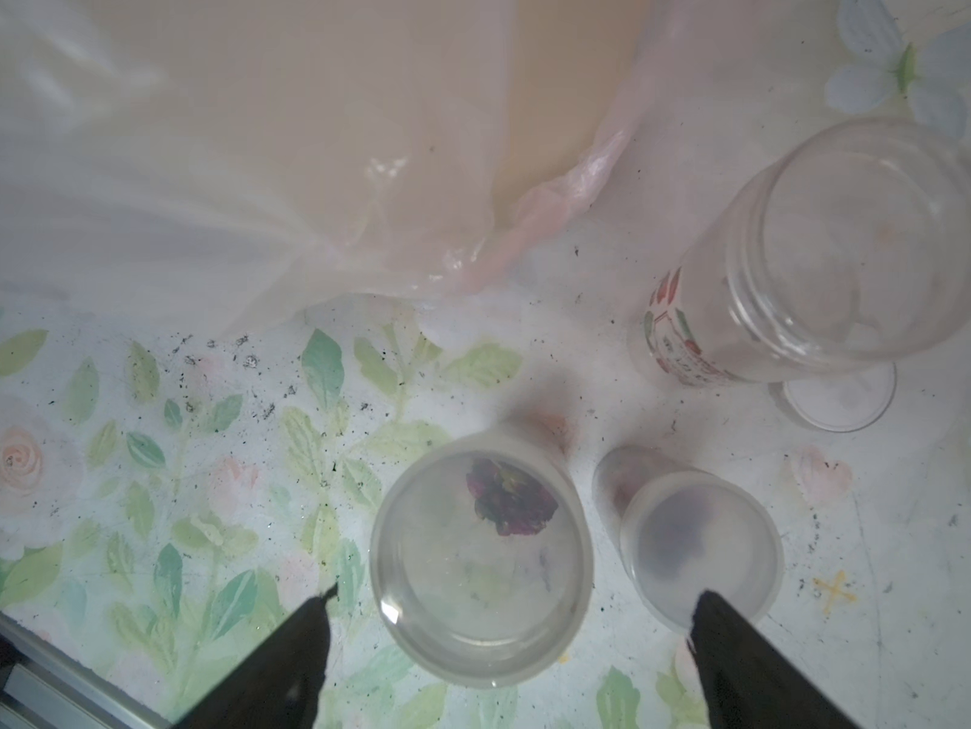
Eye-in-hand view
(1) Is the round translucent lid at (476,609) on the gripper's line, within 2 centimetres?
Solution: yes
